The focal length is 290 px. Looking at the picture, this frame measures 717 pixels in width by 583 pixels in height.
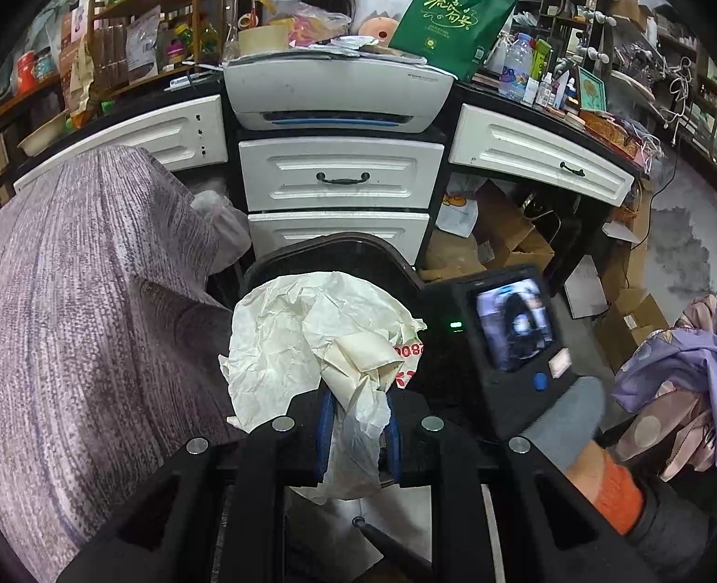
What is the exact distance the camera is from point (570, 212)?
87.5 cm

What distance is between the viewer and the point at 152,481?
0.044m

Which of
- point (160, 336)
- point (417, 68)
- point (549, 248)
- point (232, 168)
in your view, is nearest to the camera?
point (160, 336)

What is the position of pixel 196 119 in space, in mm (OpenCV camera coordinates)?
(-305, -327, 401)

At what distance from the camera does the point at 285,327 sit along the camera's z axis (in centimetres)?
12.1

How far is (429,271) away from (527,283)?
729 millimetres

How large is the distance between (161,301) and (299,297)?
8.9cm

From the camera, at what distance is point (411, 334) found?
0.125 meters

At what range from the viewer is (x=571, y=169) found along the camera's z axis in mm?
550

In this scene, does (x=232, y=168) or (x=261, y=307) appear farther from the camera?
(x=232, y=168)

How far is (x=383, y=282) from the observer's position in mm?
403

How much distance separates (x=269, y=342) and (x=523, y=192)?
1254 mm

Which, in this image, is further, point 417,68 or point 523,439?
point 417,68

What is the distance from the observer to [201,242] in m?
0.250

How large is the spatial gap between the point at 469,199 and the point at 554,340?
34.27 inches

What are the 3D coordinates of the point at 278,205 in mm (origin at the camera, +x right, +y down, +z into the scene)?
(-179, -192, 600)

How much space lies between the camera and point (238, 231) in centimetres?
60.1

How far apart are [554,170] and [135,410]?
0.885 m

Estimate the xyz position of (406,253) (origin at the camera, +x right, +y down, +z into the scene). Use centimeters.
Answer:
(12.6, -10.2, 74.3)

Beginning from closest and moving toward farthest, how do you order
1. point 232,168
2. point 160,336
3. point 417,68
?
1. point 160,336
2. point 417,68
3. point 232,168

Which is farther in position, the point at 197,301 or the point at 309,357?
the point at 197,301

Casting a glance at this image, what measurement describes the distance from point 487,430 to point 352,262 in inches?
12.85

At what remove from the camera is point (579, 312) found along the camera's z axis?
3.434 ft
